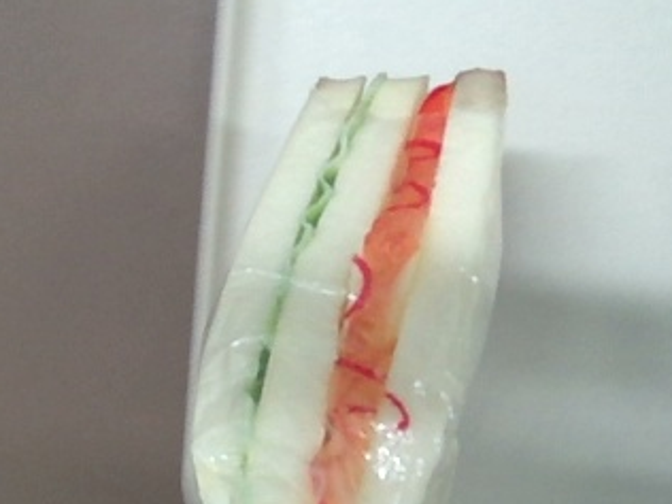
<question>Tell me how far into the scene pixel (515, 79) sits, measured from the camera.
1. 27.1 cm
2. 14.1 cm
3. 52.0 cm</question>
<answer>1.</answer>
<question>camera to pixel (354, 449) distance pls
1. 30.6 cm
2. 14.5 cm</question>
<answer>2.</answer>
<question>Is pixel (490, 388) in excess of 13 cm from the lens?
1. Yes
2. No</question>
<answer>1.</answer>
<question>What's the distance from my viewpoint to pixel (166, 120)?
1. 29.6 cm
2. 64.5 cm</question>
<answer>1.</answer>
